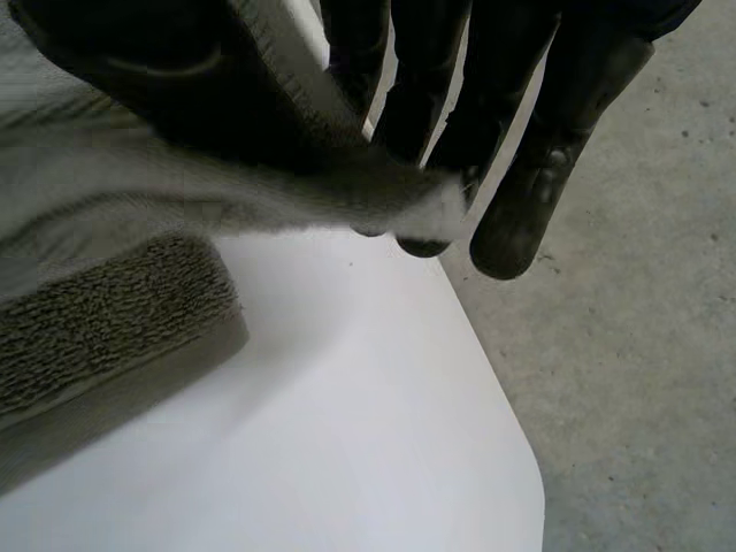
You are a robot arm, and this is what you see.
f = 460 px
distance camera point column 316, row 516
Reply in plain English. 21.0 cm.
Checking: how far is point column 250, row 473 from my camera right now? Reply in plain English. Maybe 18.8 cm.
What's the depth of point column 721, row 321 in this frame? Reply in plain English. About 42.8 cm.
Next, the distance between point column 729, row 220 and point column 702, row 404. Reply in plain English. Around 18.4 cm, point to point.
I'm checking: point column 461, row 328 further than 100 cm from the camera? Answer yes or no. No.
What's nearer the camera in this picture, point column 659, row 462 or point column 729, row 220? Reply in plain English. point column 729, row 220
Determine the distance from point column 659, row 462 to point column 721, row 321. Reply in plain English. Somewhere around 16.5 cm.
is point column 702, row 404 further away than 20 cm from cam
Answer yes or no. Yes.
